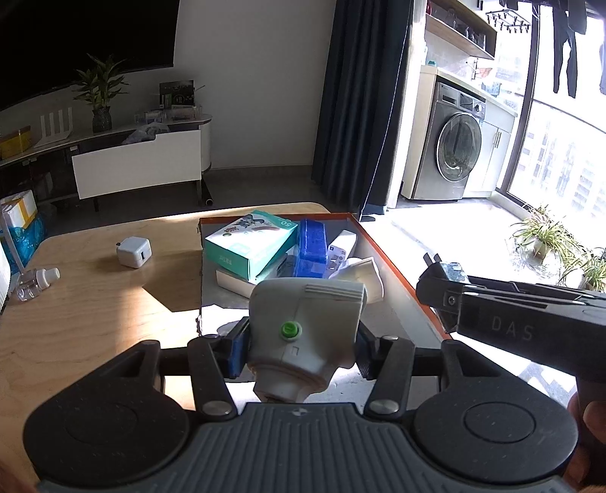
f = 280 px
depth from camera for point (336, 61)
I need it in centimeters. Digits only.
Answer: 110.6
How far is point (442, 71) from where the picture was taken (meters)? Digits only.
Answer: 1.089
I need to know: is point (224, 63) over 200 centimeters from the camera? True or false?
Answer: False.
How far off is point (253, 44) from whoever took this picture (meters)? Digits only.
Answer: 1.040
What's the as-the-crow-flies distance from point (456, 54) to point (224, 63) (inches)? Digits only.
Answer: 71.5
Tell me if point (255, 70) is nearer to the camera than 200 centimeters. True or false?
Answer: True.
